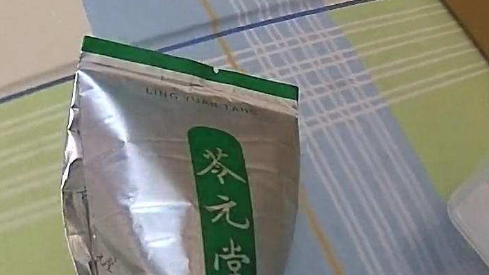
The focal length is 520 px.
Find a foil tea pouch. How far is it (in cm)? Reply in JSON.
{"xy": [182, 157], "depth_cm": 14.5}
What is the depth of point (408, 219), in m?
0.251
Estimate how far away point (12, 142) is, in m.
0.263
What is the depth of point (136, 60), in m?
0.160
